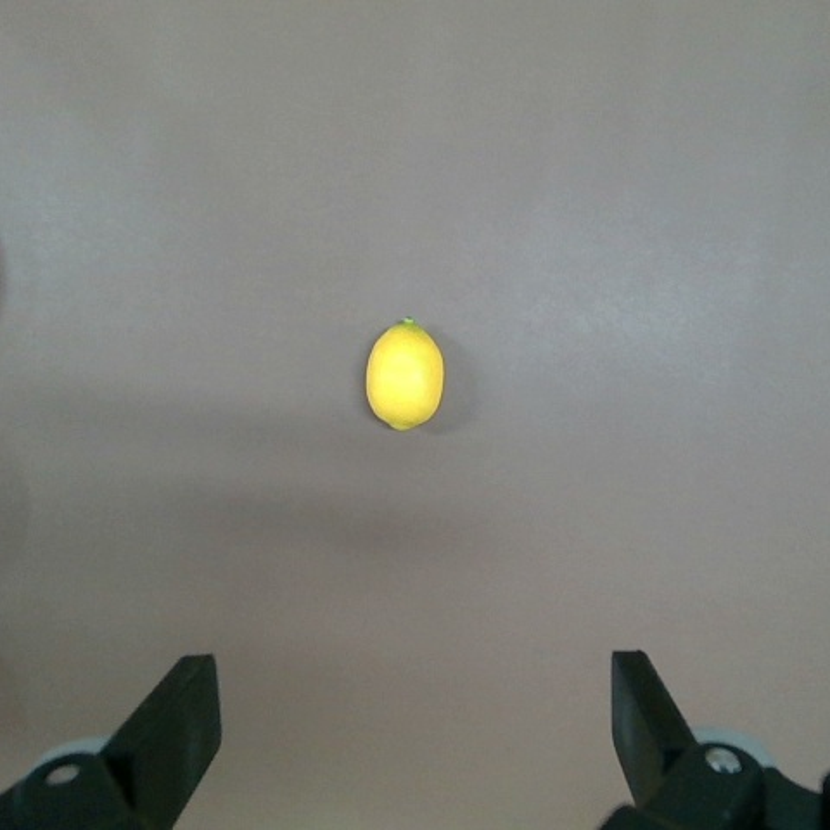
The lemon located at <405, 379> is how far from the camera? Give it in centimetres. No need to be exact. 53
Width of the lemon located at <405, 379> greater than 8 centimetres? no
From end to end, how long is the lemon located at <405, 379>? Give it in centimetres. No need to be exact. 9
